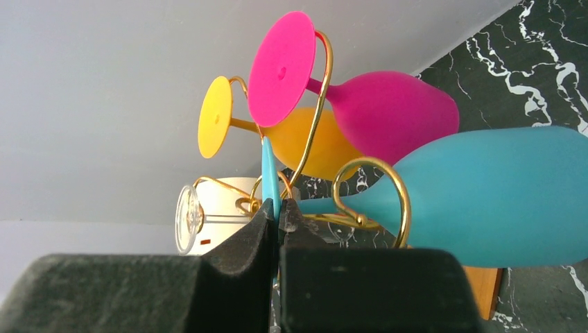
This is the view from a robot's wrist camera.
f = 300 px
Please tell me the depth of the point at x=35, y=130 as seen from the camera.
approx. 530 mm

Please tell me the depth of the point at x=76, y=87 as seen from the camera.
approx. 455 mm

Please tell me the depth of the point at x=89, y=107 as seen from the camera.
approx. 498 mm

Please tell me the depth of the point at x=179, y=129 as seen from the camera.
approx. 588 mm

